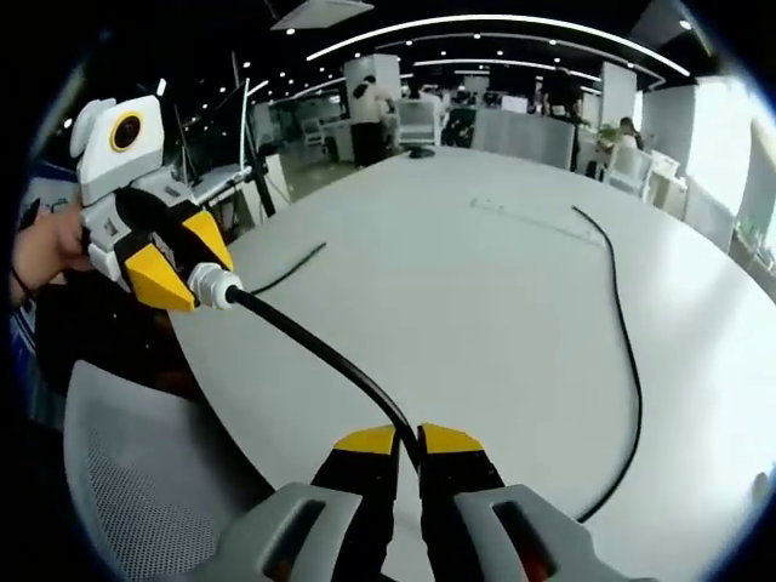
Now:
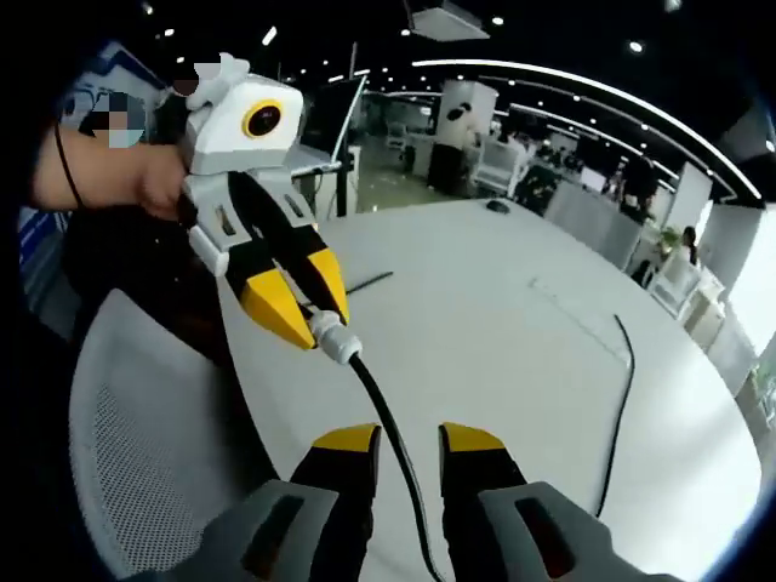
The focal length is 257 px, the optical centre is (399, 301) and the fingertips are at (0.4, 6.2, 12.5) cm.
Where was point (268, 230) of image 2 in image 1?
[147, 219]
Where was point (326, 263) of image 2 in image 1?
[202, 224]
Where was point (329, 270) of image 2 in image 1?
[204, 229]
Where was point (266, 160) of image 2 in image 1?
[142, 167]
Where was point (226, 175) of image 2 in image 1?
[112, 194]
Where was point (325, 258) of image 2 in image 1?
[200, 220]
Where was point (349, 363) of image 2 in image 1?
[231, 301]
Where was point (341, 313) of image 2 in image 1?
[222, 262]
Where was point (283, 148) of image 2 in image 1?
[154, 150]
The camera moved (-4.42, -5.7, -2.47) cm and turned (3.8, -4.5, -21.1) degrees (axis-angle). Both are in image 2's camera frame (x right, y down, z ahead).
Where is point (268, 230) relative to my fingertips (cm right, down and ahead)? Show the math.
In image 1: (147, 219)
Lens distortion: too large to triangulate
Estimated depth ≈ 16.0 cm
Right of the camera ≈ -9.3 cm
Down from the camera ≈ -5.0 cm
Offset = (right, down, depth) - fingertips = (-9.3, -5.0, 16.0) - (0.4, 6.2, 12.5) = (-9.7, -11.2, 3.5) cm
Between the fingers? no
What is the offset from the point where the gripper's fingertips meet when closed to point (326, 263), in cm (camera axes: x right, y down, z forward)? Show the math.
In image 1: (202, 224)
Lens distortion: too large to triangulate
Estimated depth ≈ 15.6 cm
Right of the camera ≈ -4.6 cm
Down from the camera ≈ -2.4 cm
Offset = (right, down, depth) - fingertips = (-4.6, -2.4, 15.6) - (0.4, 6.2, 12.5) = (-5.0, -8.6, 3.1) cm
Between the fingers? no
